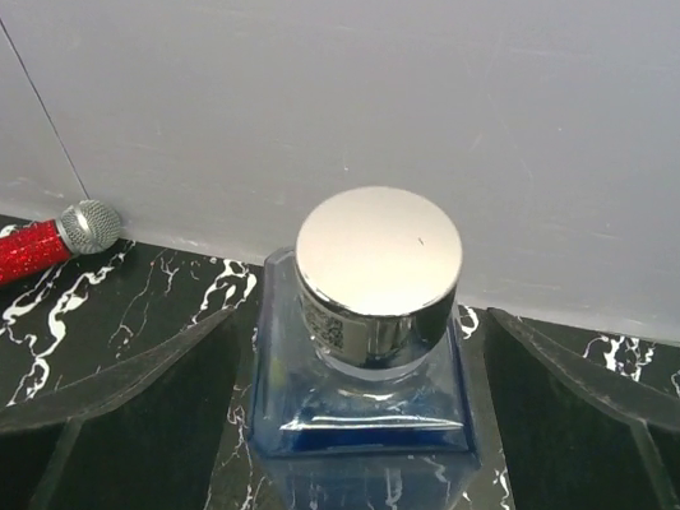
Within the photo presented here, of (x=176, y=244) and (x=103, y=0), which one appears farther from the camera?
(x=176, y=244)

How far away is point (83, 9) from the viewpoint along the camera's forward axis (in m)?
0.334

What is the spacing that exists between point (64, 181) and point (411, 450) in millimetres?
473

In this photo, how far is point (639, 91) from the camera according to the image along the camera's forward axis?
10.97 inches

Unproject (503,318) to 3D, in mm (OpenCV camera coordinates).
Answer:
(45, 17, 136)

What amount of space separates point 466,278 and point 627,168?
16.2 centimetres

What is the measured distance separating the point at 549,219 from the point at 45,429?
364 mm

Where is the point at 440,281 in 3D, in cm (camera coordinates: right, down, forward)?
(1.9, 0.5, 9.3)

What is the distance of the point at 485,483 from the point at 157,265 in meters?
0.345

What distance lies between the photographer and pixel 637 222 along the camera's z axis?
0.348 m

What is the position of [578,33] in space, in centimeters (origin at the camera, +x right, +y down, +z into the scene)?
(13.0, -12.1, 26.4)

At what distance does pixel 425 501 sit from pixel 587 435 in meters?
0.077

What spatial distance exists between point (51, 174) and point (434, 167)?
35.6 centimetres

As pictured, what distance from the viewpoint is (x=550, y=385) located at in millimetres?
95

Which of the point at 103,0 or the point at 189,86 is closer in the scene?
the point at 103,0

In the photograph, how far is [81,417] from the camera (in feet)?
0.238

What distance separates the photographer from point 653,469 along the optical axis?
0.060 meters

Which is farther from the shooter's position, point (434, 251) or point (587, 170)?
point (587, 170)

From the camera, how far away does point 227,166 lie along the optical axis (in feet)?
1.351

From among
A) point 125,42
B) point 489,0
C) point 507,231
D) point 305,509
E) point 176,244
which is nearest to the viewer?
point 305,509

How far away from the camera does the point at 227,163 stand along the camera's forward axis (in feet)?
1.342

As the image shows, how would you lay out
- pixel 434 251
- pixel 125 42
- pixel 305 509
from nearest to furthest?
pixel 434 251, pixel 305 509, pixel 125 42

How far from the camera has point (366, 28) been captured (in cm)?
29.4
